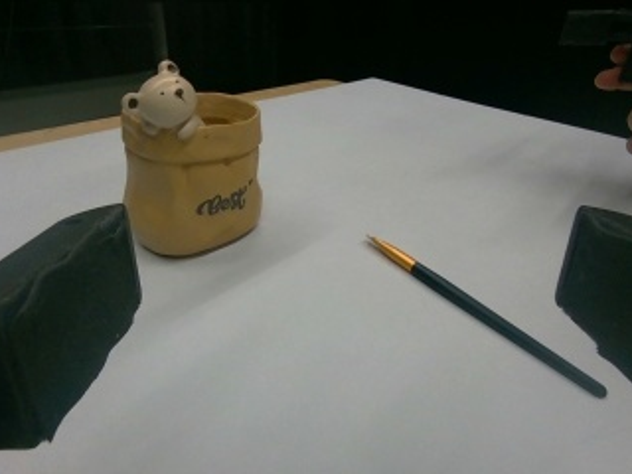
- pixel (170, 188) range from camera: 22.9 centimeters.
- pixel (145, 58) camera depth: 177.8 centimeters.
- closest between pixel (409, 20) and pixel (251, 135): Pixel (251, 135).
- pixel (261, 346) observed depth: 19.9 centimeters.
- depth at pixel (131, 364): 18.4 centimeters.
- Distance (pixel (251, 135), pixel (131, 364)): 13.4 centimeters.
